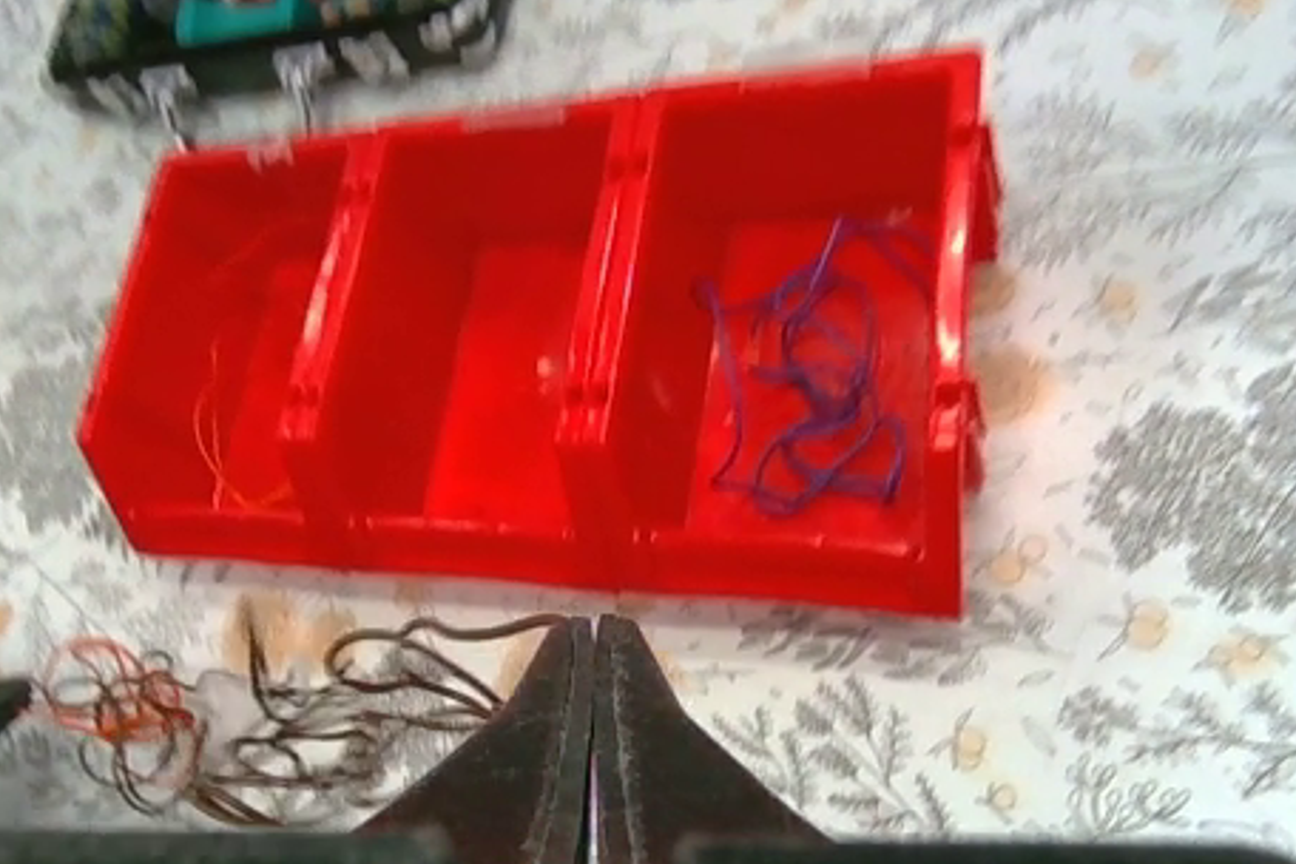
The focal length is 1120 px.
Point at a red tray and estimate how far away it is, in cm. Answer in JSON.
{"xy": [413, 348], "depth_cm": 47.1}
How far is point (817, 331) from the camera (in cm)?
43.2
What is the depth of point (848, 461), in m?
0.412
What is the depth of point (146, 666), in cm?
52.2
